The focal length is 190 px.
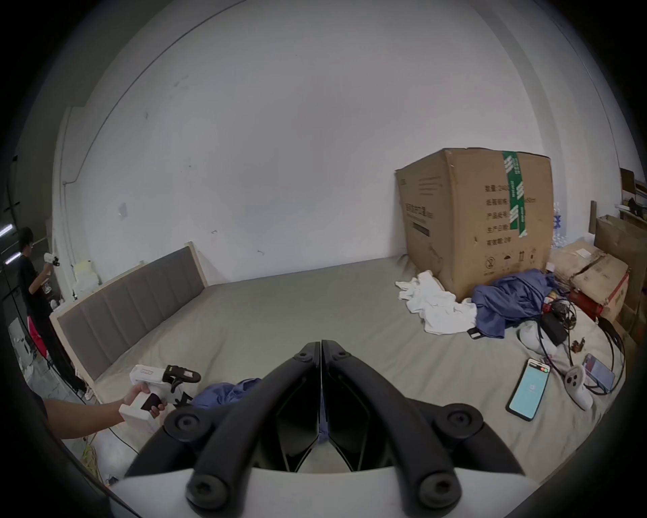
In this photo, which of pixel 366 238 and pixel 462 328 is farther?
pixel 366 238

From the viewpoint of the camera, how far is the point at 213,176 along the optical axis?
1106 millimetres

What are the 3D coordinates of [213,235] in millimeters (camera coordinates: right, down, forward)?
(-804, -172, 1248)

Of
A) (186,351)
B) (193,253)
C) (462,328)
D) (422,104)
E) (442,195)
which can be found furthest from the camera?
(193,253)

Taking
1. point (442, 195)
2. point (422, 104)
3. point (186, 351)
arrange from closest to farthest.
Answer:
1. point (442, 195)
2. point (186, 351)
3. point (422, 104)

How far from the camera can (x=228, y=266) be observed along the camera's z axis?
4.295 feet

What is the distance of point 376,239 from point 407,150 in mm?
571

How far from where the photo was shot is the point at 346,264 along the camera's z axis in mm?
1140

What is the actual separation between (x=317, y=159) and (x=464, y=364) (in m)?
1.123

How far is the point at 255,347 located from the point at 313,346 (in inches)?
22.88

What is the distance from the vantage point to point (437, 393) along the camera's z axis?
29.2cm

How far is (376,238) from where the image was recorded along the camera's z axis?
111.2 centimetres

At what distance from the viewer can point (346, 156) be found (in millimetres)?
980

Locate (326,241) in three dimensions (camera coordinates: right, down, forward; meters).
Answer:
(0.018, -0.108, 1.156)

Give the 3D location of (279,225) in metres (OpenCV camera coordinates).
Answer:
(-0.273, -0.212, 1.163)

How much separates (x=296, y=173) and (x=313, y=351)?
1.112 m

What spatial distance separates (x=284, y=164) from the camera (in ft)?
3.399

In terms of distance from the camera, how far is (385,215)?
106.2 centimetres

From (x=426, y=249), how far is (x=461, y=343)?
16.96 inches

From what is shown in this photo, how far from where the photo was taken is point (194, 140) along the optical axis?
1.026m

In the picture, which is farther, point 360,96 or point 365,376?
point 360,96

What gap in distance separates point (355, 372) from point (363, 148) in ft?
3.701
